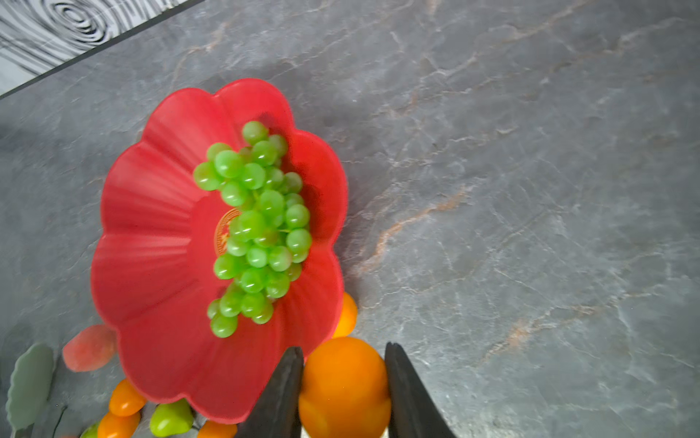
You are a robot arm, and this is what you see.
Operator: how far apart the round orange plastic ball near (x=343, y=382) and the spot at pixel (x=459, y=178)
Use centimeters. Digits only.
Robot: 16.9
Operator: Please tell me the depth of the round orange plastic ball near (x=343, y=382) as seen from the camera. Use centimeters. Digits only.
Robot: 7.8
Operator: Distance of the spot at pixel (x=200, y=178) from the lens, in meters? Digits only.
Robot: 0.177
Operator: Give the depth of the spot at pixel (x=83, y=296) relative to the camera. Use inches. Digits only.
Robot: 12.1
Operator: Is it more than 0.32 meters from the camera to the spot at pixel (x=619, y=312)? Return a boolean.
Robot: false
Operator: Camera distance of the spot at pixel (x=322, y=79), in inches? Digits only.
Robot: 9.4
